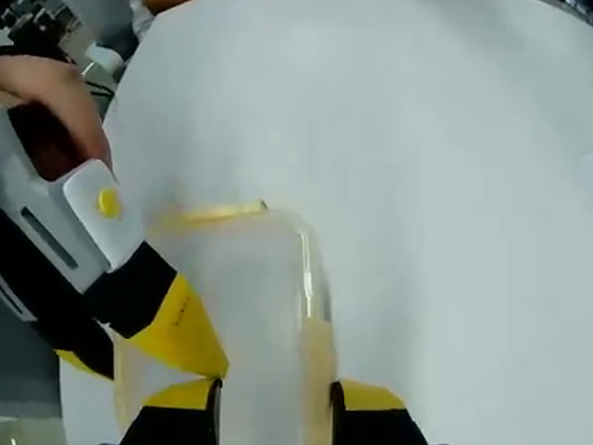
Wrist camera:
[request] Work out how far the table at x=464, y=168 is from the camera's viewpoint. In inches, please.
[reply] 8.5 inches
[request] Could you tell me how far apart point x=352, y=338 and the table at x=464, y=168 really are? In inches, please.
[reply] 6.5 inches
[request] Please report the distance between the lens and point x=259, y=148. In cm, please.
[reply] 25.3 centimetres
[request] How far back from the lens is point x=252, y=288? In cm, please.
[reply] 20.7 centimetres
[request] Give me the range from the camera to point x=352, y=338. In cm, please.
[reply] 18.3 centimetres
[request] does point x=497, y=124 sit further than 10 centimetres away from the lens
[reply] yes
